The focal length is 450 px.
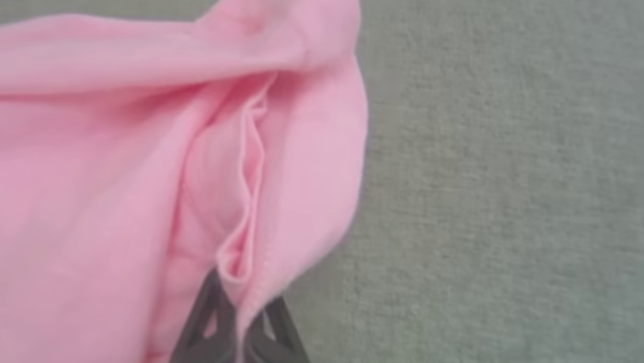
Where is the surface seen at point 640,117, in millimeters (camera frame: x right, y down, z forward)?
(101, -19, 171)

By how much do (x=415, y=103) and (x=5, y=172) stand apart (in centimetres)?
13.1

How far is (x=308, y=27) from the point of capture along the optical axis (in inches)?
5.29

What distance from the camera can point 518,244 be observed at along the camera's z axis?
0.140 metres

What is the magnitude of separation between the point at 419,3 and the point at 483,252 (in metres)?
0.100

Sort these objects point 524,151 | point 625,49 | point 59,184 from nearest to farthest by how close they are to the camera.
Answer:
point 59,184
point 524,151
point 625,49

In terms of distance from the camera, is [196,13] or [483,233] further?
[196,13]

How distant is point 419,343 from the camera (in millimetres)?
121

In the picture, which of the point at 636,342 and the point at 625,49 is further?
the point at 625,49

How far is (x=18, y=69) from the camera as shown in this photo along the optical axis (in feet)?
0.409

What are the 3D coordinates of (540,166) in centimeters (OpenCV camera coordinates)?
(6.5, -0.4, 15.5)

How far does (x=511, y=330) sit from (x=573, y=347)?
0.016 meters

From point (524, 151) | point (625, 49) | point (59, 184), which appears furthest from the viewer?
point (625, 49)

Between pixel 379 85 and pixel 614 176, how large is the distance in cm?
7.5

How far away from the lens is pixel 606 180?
15.6 centimetres

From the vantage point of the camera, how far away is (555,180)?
15.3cm

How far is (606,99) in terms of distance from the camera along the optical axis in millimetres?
173

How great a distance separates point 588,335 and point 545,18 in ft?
0.384

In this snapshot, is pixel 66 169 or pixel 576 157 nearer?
pixel 66 169

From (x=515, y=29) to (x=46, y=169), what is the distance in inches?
6.64

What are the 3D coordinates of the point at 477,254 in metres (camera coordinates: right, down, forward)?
(0.042, 0.021, 0.136)

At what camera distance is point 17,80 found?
0.408 feet

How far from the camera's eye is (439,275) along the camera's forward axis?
5.17 inches
